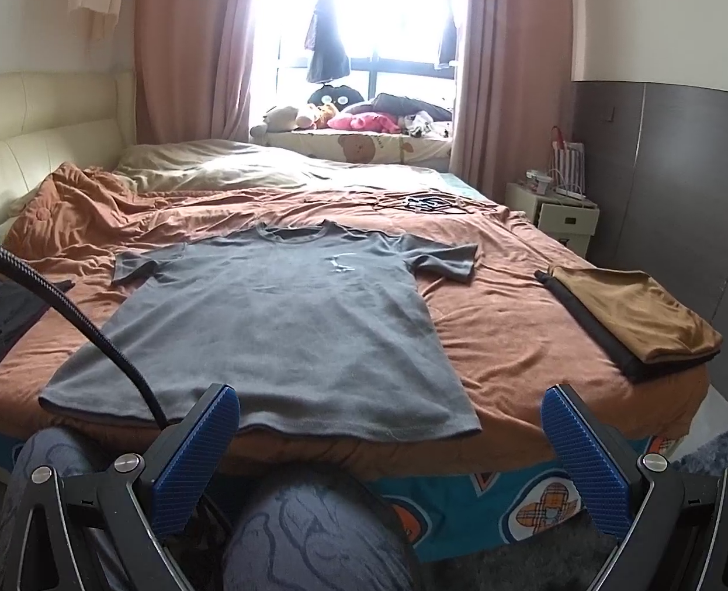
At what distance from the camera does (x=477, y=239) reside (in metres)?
0.86

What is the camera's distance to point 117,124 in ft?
4.87

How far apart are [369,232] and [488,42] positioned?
1.47 m

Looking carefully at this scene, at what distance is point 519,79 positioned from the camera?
1.64m

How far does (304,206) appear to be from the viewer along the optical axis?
3.311 feet

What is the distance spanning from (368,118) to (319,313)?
68.02 inches

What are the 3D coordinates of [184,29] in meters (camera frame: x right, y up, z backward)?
(-0.963, 1.356, -1.369)

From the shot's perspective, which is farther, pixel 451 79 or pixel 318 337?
pixel 451 79

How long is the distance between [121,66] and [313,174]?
134.1 centimetres

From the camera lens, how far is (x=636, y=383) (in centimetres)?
40.0

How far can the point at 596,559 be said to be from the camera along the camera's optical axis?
475 millimetres

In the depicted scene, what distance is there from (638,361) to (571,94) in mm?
2025

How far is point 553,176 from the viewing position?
5.707 ft

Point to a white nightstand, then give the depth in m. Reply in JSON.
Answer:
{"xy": [565, 216], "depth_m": 1.611}

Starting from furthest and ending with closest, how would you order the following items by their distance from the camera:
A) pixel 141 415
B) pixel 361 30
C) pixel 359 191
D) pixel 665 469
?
pixel 361 30 > pixel 359 191 > pixel 141 415 > pixel 665 469

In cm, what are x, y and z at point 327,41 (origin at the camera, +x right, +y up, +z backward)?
(-24.8, 150.5, -181.3)

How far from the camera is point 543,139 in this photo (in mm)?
1800

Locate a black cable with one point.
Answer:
(74, 310)

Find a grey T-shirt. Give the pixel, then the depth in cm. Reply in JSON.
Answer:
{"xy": [290, 333], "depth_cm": 49.5}
